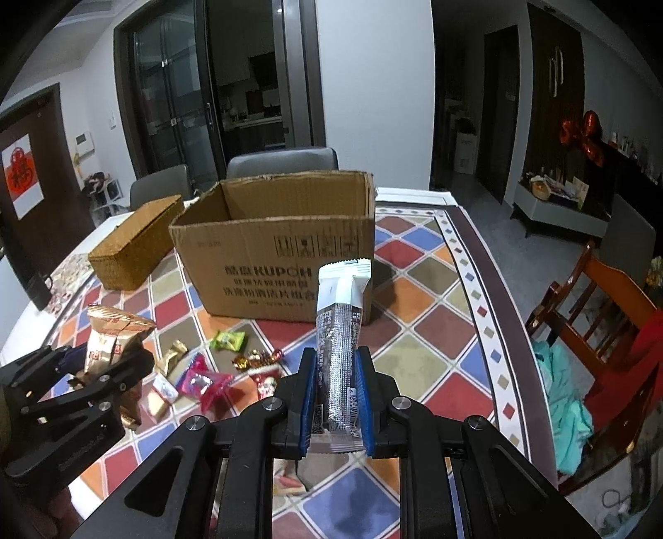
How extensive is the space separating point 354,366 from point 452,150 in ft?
12.074

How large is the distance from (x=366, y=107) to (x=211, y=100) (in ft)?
3.205

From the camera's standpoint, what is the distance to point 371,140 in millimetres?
1211

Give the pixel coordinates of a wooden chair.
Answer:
[597,315]

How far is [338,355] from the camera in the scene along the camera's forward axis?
0.362ft

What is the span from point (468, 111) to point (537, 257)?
8.005 ft

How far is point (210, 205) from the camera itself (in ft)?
1.064

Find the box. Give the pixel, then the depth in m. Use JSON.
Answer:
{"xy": [274, 257], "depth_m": 0.251}

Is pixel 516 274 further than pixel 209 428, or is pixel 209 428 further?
pixel 516 274

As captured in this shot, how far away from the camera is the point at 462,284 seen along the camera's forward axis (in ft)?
1.187

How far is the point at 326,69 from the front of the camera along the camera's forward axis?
958mm

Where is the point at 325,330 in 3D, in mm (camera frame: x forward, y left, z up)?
(121, 5, -21)

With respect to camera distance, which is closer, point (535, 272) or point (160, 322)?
point (160, 322)

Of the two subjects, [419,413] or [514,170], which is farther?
[514,170]

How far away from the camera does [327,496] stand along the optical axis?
0.171m

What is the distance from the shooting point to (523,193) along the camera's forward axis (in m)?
1.702

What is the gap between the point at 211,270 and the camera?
10.83 inches

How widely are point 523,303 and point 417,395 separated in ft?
4.798

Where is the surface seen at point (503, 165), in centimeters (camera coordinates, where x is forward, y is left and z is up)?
(210.7, -182.6, 130.1)
